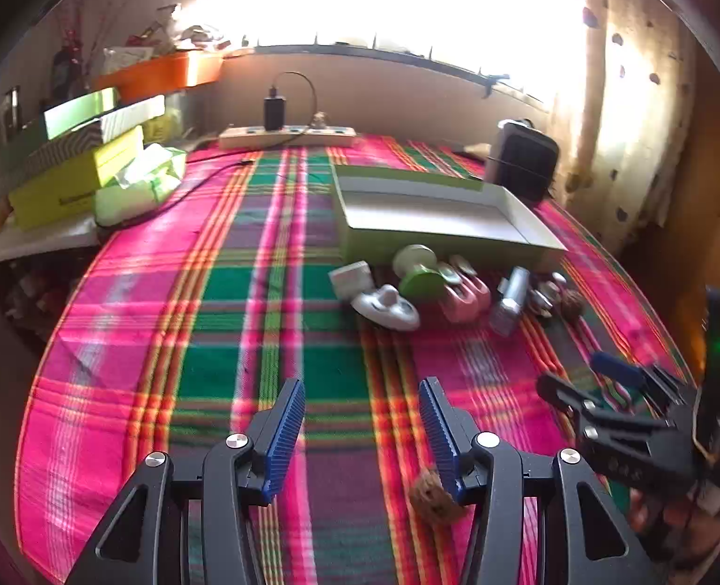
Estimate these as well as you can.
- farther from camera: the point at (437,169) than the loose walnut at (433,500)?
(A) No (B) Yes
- (B)
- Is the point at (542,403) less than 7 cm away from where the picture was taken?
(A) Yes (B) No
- (B)
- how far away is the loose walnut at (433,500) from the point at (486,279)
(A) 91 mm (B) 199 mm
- (B)
